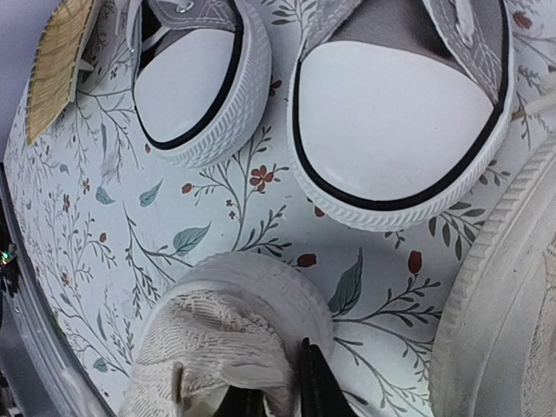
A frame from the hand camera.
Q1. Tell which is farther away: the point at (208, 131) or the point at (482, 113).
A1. The more distant is the point at (208, 131).

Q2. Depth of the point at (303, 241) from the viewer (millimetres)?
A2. Estimated at 137 mm.

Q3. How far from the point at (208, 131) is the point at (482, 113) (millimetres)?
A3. About 103 mm, straight-line.

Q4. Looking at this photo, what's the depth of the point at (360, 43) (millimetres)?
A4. About 82 mm from the camera.

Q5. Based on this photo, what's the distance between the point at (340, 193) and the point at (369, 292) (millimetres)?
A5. Somewhere around 57 mm.

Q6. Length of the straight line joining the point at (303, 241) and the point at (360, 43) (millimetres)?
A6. They're about 89 mm apart.

